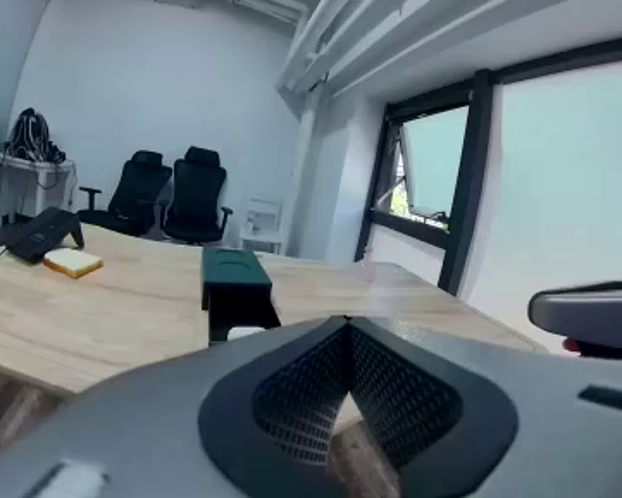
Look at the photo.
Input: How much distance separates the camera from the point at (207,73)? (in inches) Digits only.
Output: 89.9
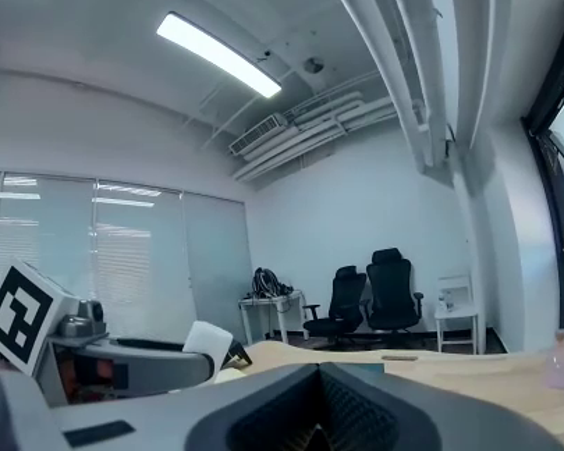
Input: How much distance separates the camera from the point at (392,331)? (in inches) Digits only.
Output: 81.7
